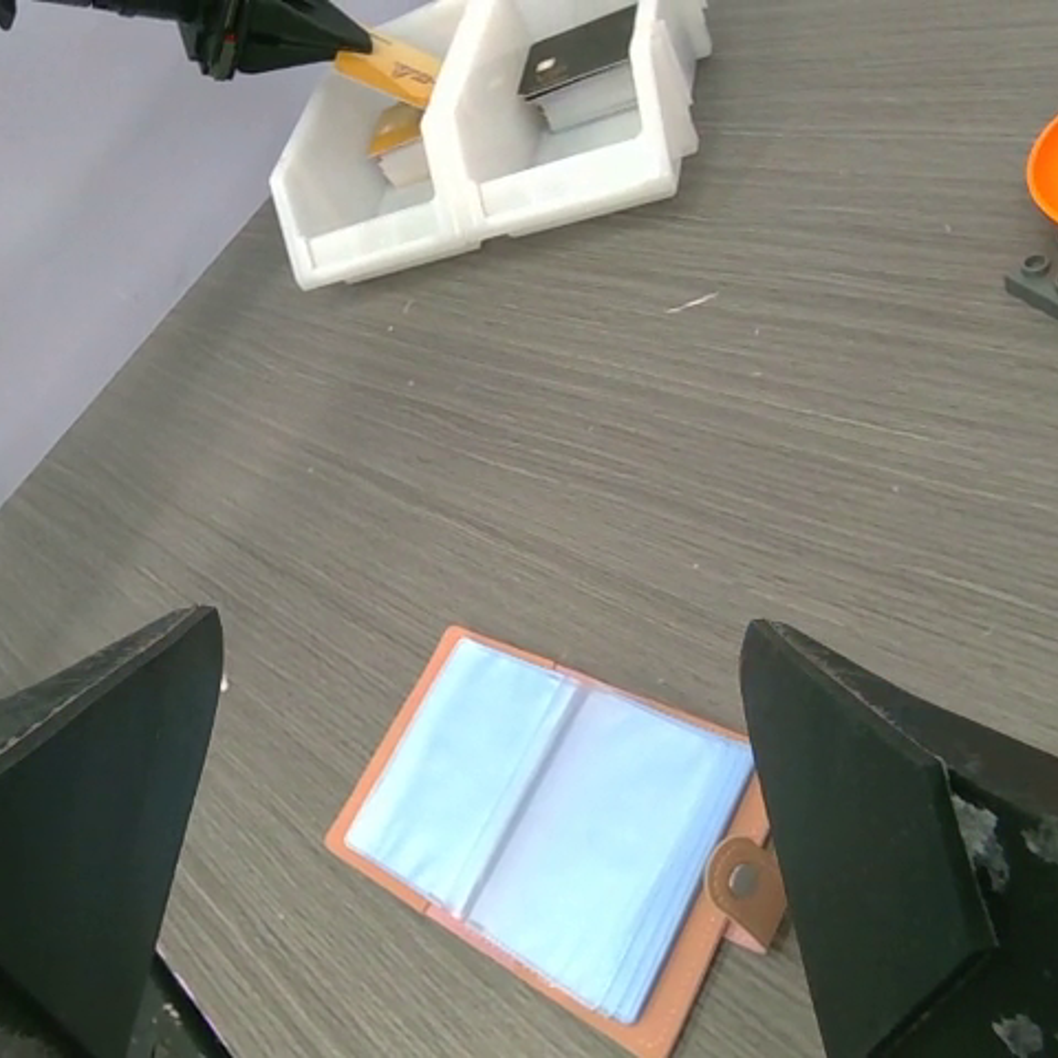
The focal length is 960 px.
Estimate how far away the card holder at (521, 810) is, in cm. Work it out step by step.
Real span ≈ 10.2 cm
Opposite edges: (494, 959), (660, 707)
Apparent span = √((660 - 494)² + (959 - 707)²) = 302 px
Depth = focal length × real span / apparent span = 960 × 10.2 / 302 = 32.4 cm
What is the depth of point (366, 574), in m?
0.461
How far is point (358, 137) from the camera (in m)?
0.629
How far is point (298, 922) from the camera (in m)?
0.373
